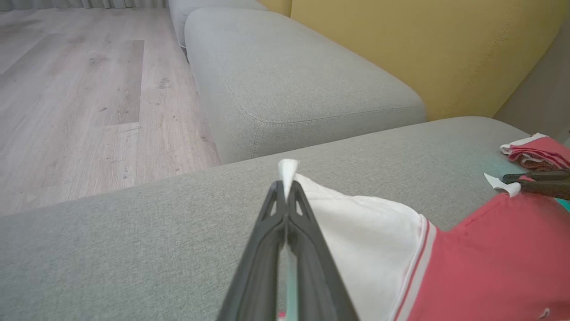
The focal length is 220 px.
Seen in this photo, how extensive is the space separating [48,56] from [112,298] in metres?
1.95

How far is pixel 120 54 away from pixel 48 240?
5.632 feet

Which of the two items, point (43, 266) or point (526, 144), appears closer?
point (43, 266)

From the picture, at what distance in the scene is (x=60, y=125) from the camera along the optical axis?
0.83 metres

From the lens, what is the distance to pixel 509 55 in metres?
0.51

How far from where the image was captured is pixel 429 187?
0.27m

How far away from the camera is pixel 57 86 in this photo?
1.04 m

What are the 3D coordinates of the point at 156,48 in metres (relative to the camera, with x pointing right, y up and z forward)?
(-0.933, 0.890, 1.560)

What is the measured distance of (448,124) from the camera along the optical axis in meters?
0.46

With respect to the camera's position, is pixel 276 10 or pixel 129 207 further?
pixel 276 10

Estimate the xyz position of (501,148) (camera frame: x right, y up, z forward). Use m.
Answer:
(0.378, 0.038, 0.363)

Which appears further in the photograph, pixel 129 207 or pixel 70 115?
pixel 70 115

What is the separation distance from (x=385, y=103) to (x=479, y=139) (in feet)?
0.70

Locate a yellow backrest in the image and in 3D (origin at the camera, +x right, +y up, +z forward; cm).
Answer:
(423, 49), at (41.5, 36.0, 63.4)

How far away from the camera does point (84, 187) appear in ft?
2.12

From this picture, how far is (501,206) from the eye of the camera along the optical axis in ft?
0.83

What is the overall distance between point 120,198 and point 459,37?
80.7cm

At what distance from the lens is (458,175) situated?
0.969 feet
